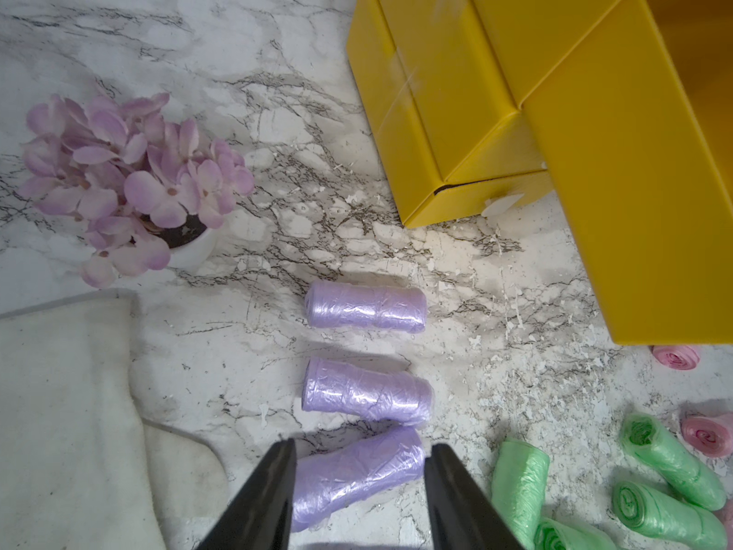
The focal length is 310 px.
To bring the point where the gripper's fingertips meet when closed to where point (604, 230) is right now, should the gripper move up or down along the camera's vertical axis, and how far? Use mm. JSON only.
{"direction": "up", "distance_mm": 73}

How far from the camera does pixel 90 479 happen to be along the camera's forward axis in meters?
0.182

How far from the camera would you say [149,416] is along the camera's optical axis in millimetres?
207

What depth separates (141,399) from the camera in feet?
0.683

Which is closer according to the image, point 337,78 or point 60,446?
point 60,446

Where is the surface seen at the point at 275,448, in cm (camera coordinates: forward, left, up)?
(8.5, 2.6, -4.6)

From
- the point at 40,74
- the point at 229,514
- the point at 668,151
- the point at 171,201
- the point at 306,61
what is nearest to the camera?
the point at 229,514

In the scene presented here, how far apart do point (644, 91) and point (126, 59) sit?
1.204 ft

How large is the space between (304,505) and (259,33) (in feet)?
1.310

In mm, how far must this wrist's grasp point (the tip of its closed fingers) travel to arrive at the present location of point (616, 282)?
149

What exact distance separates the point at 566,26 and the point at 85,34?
1.190ft

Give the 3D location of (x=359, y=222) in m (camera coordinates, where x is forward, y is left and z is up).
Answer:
(0.300, 0.007, 0.047)

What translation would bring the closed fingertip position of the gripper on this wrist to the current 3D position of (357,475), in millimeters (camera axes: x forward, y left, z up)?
(118, 4, -79)

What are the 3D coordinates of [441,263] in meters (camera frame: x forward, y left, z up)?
(0.317, -0.076, 0.011)

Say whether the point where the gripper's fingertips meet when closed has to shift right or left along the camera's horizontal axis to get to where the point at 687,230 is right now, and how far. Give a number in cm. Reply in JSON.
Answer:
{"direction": "right", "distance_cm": 13.2}

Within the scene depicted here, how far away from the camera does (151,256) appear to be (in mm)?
161

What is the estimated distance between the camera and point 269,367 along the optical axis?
0.785 feet

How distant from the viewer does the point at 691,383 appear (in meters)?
0.386

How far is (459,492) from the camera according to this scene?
2.79 inches

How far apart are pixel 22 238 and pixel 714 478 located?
2.101ft

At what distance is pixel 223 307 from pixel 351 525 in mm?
183

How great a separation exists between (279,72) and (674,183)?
0.325m

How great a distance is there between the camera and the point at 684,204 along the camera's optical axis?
127mm

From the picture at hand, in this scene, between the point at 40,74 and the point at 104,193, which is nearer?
the point at 104,193

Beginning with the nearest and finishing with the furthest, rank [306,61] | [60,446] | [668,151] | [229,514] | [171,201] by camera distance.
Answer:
1. [229,514]
2. [668,151]
3. [171,201]
4. [60,446]
5. [306,61]

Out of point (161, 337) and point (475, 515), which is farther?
point (161, 337)

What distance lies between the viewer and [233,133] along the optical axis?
0.923 feet
